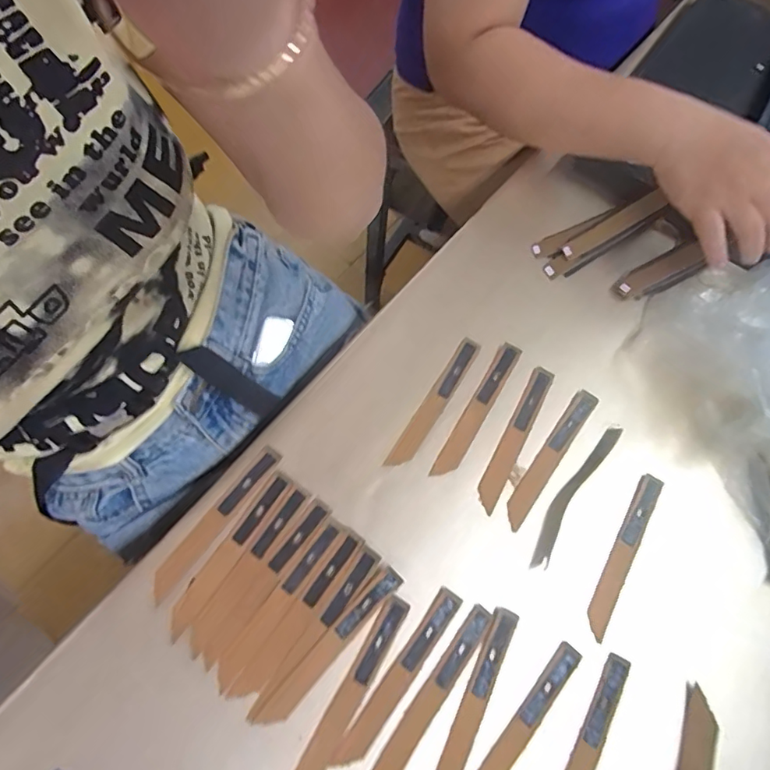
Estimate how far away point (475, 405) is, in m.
0.404
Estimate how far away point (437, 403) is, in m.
0.412
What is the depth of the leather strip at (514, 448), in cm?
40.9
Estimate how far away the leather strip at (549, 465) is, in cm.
40.2
